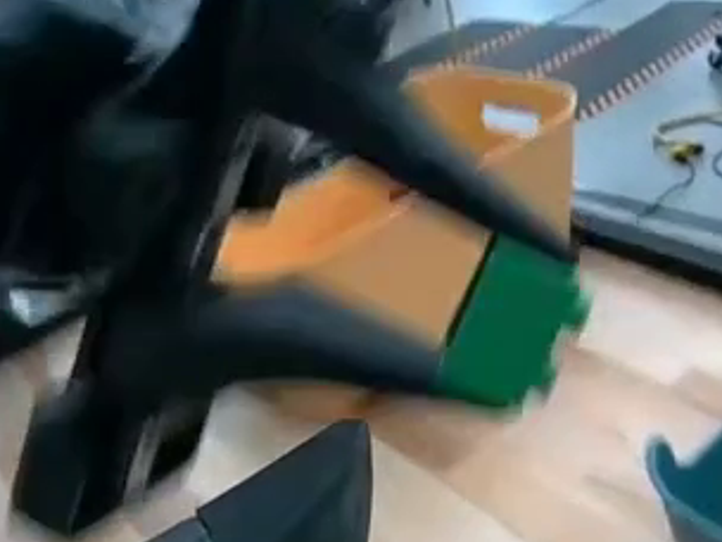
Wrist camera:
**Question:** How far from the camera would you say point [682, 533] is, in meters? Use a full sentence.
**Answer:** The depth of point [682, 533] is 0.261 m.

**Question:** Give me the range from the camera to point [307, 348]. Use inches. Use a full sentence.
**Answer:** Point [307, 348] sits 6.4 in from the camera.

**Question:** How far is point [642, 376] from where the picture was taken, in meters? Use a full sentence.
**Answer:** Looking through the camera, point [642, 376] is about 0.425 m away.

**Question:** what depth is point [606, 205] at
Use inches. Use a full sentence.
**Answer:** Looking through the camera, point [606, 205] is about 91.9 in away.

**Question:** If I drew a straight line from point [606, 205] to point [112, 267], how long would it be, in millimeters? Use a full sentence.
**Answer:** A string stretched from point [606, 205] to point [112, 267] would measure 2325 mm.

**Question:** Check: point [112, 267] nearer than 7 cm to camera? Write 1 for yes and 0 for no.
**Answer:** 0

